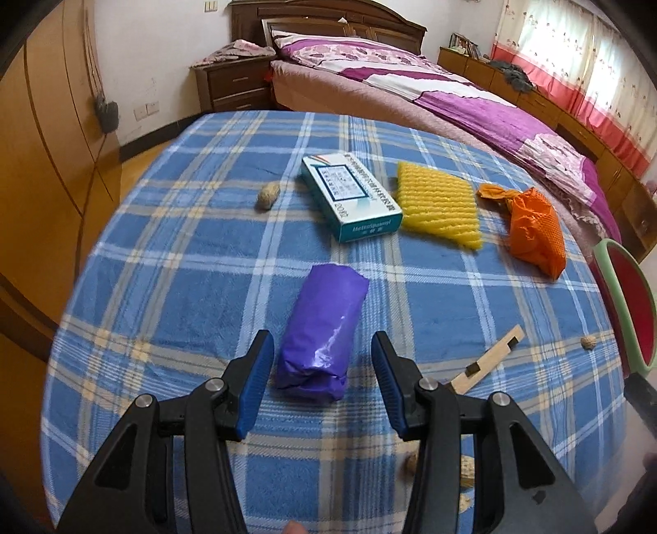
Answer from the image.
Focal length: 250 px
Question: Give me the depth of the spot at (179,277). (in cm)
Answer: 14.6 cm.

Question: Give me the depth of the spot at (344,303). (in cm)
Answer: 12.4 cm.

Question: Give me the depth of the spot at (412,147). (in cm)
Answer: 28.2 cm.

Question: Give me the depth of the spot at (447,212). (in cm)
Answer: 18.3 cm.

